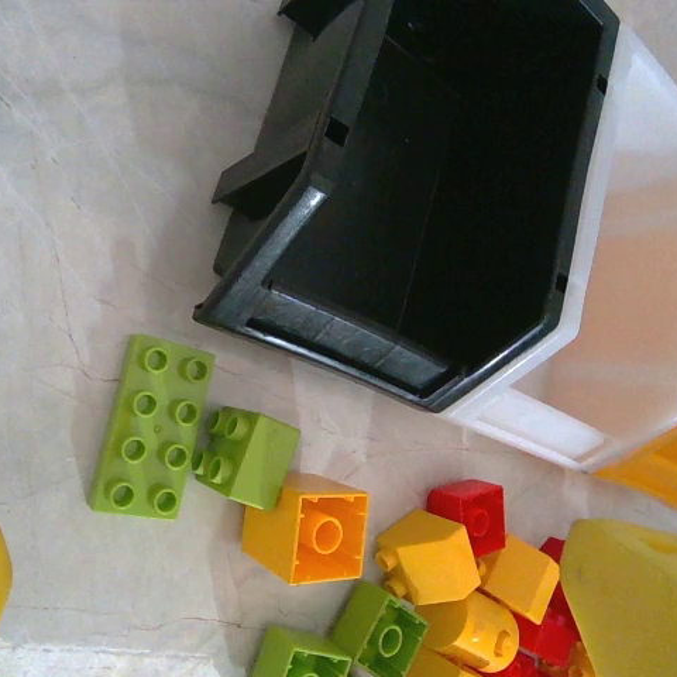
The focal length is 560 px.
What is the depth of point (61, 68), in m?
0.193
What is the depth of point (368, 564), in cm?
26.1
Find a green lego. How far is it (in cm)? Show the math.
Position in the image: (161, 395)
Edges: (131, 513), (174, 344)
Apparent size = sqrt((174 - 131)^2 + (513 - 344)^2) = 174 px
True size ≈ 6.2 cm
Depth = focal length * true size / apparent size = 560 * 6.2 / 174 = 20.0 cm
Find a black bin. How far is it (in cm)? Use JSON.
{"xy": [395, 250], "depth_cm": 26.7}
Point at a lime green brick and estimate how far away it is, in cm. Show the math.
Position in the image: (380, 631)
Edges: (343, 613), (417, 652)
Apparent size = sqrt((417 - 343)^2 + (652 - 613)^2) = 84 px
True size ≈ 3.7 cm
Depth = focal length * true size / apparent size = 560 * 3.7 / 84 = 24.7 cm
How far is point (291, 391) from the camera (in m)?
0.240
